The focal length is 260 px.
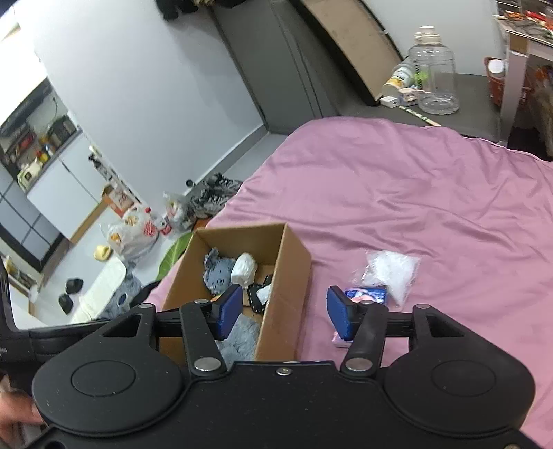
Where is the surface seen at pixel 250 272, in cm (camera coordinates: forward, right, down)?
(34.7, -4.5, 6.2)

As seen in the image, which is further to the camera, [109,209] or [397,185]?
[109,209]

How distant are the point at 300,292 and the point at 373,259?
9.8cm

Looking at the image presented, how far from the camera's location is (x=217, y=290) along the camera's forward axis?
35.6cm

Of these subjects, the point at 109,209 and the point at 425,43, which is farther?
the point at 109,209

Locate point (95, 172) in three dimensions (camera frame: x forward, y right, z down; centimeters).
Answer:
(187.0, -172.6, -50.5)

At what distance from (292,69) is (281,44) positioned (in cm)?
15.0

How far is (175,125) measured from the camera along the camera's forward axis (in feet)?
4.00

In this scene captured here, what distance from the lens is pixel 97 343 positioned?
5.4cm

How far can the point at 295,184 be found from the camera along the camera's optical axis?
0.47 meters

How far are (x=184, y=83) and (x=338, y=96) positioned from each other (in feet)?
3.16

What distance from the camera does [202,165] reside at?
142.6cm

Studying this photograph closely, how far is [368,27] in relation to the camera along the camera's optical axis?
0.65 meters

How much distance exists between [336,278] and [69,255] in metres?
2.56

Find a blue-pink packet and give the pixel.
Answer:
[364, 292]

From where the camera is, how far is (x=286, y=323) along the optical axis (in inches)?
10.35

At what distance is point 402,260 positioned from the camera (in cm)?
27.7

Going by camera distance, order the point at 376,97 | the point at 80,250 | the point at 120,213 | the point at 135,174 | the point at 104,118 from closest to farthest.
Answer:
the point at 376,97
the point at 104,118
the point at 135,174
the point at 120,213
the point at 80,250
